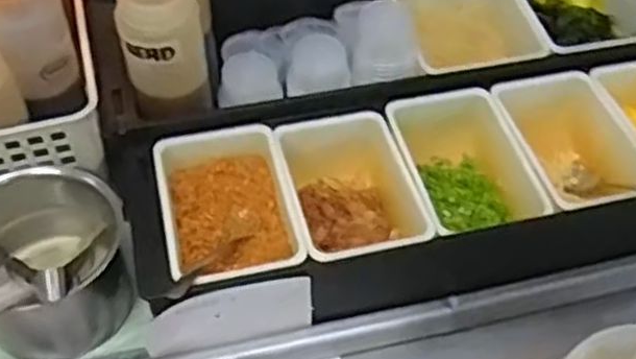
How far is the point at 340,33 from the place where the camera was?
0.680m

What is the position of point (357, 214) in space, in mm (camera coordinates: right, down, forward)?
(31, 27, 620)

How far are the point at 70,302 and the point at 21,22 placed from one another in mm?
200

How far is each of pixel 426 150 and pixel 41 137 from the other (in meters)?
0.304

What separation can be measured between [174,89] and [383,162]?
17.7cm

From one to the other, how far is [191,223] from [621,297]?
1.086 feet

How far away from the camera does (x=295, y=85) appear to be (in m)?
0.629

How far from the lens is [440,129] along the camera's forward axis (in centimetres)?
66.7

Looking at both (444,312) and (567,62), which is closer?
(444,312)

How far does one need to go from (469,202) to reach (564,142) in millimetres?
117

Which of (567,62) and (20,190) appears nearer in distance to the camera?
(20,190)

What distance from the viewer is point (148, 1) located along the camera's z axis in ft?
1.744

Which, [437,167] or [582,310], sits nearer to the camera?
[582,310]

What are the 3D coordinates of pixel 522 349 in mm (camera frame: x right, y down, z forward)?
(150, 124, 573)

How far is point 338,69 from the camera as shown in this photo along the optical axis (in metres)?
0.637

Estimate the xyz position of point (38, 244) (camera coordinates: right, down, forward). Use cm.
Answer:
(-20.7, 4.8, 59.7)

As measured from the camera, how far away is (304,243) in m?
0.532

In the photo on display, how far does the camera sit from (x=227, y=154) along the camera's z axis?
61.3 cm

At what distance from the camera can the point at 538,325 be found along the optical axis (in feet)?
1.893

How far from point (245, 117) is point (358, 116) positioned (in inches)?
3.55

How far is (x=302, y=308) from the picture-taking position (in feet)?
1.793
